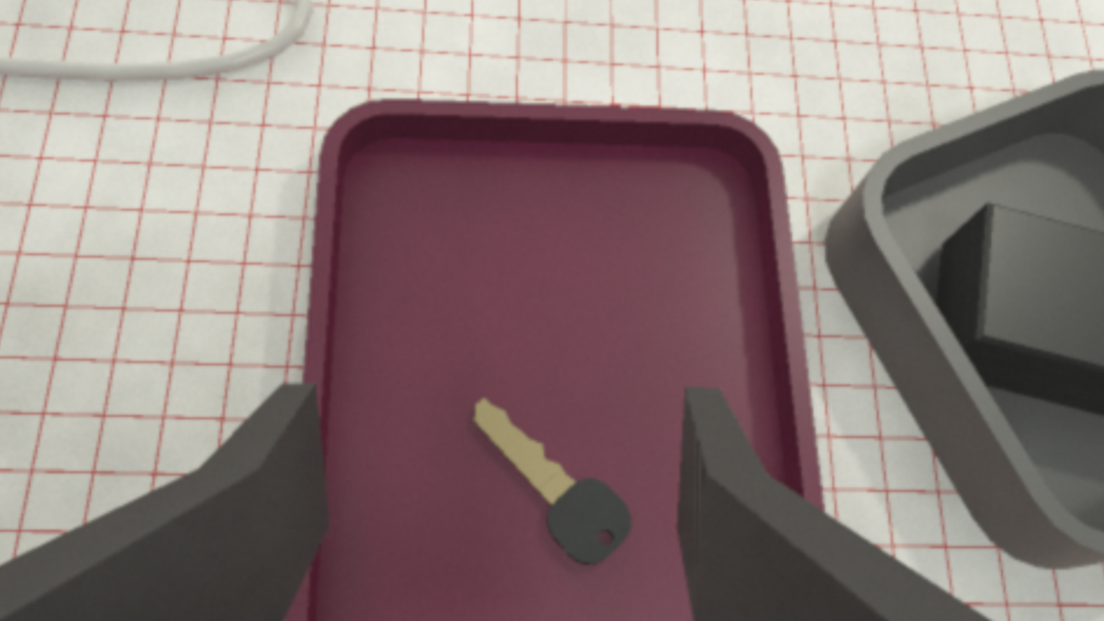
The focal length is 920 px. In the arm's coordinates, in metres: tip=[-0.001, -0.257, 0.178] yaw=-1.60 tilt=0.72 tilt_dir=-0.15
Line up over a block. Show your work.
Block: pixel (1088, 317)
Where the gripper would land, going straight down: (487, 559)
Error right in the image ≈ 0.153 m
Error up in the image ≈ 0.062 m
Image right, in the arm's axes = (cos(yaw), sin(yaw)) = (cos(-1.60), sin(-1.60)) = (-0.029, -1.000)
Image up, in the arm's axes = (-sin(yaw), cos(yaw)) = (1.000, -0.029)
Move = error right × image right + error up × image up = 0.153 × (-0.029, -1.000) + 0.062 × (1.000, -0.029) = (0.058, -0.155) m
Goal = tip + move = (-0.001, -0.257) + (0.058, -0.155) = (0.057, -0.412) m
Length of the move = √(0.058² + (-0.155)²) = 0.165 m
Lined up before moving (within 0.02 m)? 0.165 ≥ 0.02, so no
